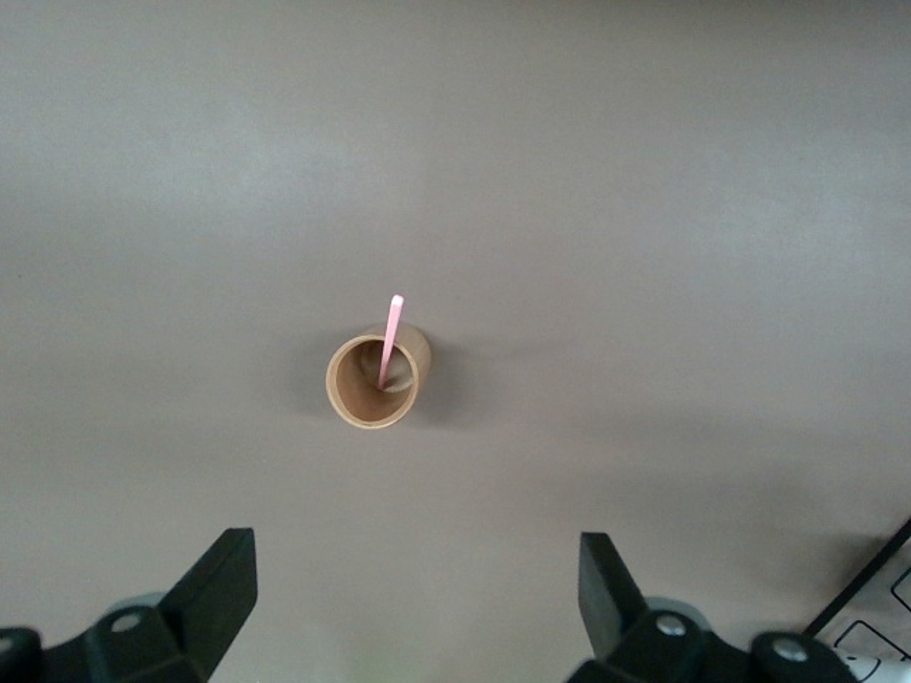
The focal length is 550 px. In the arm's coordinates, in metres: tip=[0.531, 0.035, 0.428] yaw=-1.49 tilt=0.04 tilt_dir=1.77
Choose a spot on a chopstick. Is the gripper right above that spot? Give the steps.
Chopstick: at (387, 339)
Where the gripper would land: (462, 350)
Offset right in the picture ≈ -0.056 m
Offset up in the picture ≈ 0.029 m
Picture right, in the arm's axes = (cos(yaw), sin(yaw)) = (cos(-1.49), sin(-1.49)) = (0.081, -0.997)
Picture up, in the arm's axes = (-sin(yaw), cos(yaw)) = (0.997, 0.081)
Move = offset right * picture right + offset up * picture up = -0.056 * (0.081, -0.997) + 0.029 * (0.997, 0.081) = (0.024, 0.058) m
Goal = tip + move = (0.531, 0.035) + (0.024, 0.058) = (0.555, 0.093) m
Distance to move = sqrt(0.024^2 + 0.058^2) = 0.063 m
Lined up (within 0.02 m)? 0.063 >= 0.02, so no
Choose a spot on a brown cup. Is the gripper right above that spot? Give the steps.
Brown cup: at (370, 377)
Where the gripper would land: (462, 350)
Offset right in the picture ≈ -0.094 m
Offset up in the picture ≈ -0.025 m
Picture right, in the arm's axes = (cos(yaw), sin(yaw)) = (cos(-1.49), sin(-1.49)) = (0.081, -0.997)
Picture up, in the arm's axes = (-sin(yaw), cos(yaw)) = (0.997, 0.081)
Move = offset right * picture right + offset up * picture up = -0.094 * (0.081, -0.997) + (-0.025) * (0.997, 0.081) = (-0.033, 0.092) m
Goal = tip + move = (0.531, 0.035) + (-0.033, 0.092) = (0.498, 0.127) m
Distance to move = sqrt((-0.033)^2 + 0.092^2) = 0.098 m
Lined up (within 0.02 m)? 0.098 >= 0.02, so no
